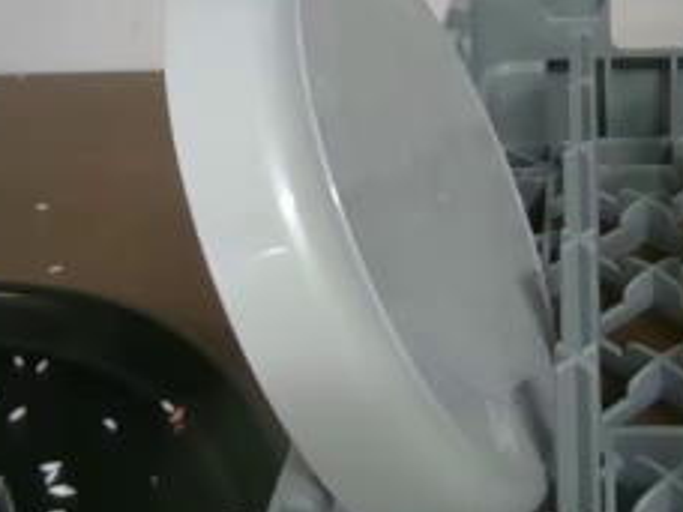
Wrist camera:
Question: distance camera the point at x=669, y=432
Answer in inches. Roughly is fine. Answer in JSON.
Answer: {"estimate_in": 12}

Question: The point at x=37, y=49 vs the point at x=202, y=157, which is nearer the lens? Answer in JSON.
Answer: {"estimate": "point at x=202, y=157"}

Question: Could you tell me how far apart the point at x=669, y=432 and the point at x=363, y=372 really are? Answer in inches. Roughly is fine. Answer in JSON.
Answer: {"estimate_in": 7}

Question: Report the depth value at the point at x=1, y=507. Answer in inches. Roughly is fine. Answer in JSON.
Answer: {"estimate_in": 4}

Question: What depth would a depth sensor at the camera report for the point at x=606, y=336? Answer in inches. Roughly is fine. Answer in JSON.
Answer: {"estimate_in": 14}

